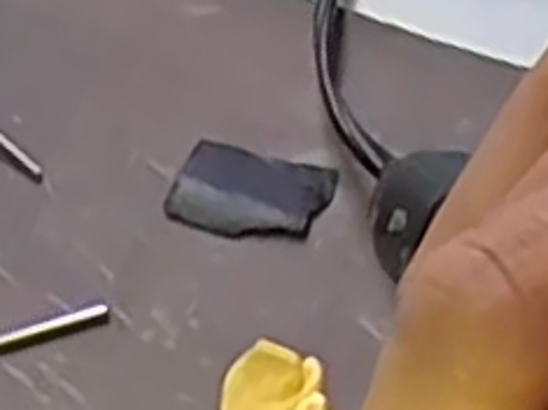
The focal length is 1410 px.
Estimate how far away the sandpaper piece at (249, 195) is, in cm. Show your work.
Edges: (174, 176), (326, 210)
Actual size ~ 3.3 cm
Size in the image = sqrt((326 - 174)**2 + (210 - 176)**2) = 156 px
Distance from the camera = focal length * actual size / size in the image = 1410 * 3.3 / 156 = 29.8 cm
